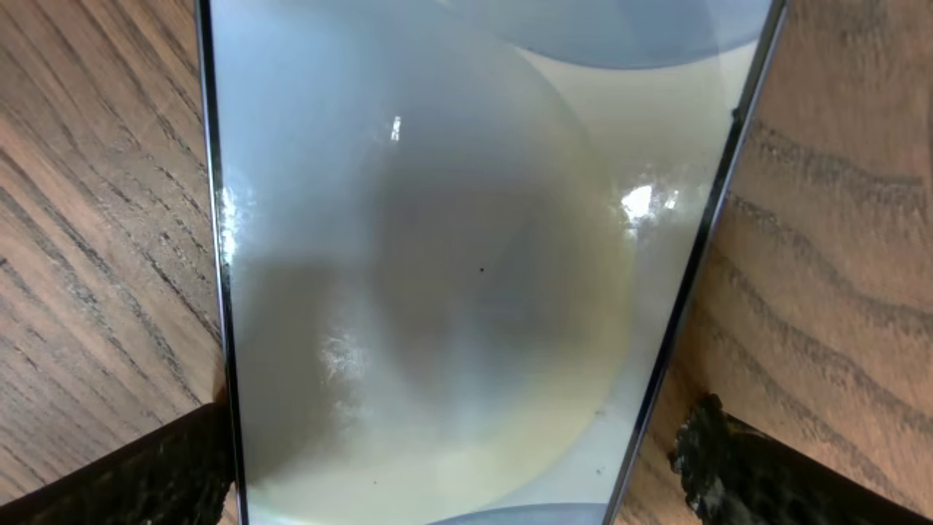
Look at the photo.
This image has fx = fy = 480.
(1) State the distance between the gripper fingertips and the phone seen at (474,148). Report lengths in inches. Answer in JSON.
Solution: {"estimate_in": 2.2}
